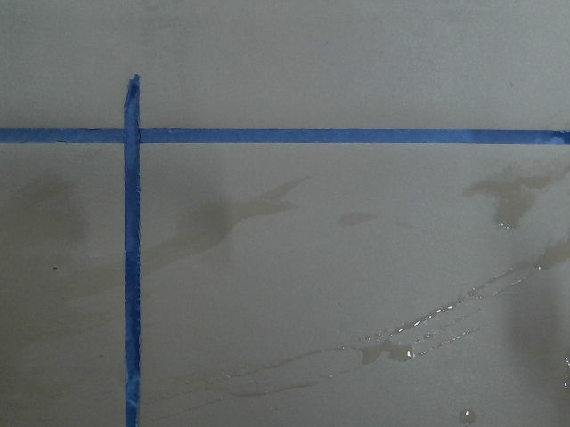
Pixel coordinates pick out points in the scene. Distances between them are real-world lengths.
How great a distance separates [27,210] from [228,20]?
0.189 meters

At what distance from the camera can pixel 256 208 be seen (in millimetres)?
288

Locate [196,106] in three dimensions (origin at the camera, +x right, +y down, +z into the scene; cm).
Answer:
(-6.2, -7.6, 28.7)

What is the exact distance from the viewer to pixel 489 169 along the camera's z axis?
29.9 centimetres

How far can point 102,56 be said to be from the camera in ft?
0.931

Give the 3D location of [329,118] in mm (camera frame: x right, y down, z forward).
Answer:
(31, -69, 292)

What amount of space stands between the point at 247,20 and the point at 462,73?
0.159m

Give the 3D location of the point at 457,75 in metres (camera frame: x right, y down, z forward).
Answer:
(0.124, -0.102, 0.298)

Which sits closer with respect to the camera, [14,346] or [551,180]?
[14,346]

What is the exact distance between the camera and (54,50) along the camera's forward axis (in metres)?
0.282

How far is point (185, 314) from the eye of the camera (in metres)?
0.284

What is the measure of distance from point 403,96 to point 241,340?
0.206 m

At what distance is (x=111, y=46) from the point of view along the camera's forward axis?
0.933 feet

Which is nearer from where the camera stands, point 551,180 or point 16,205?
point 16,205

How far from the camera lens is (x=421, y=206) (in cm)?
29.5

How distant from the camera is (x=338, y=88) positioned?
0.293 metres

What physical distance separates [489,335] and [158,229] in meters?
0.246

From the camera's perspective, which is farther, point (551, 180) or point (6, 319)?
point (551, 180)

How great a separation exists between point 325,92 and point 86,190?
7.01 inches

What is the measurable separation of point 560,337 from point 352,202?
182 mm

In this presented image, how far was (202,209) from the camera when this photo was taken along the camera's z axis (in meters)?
0.286
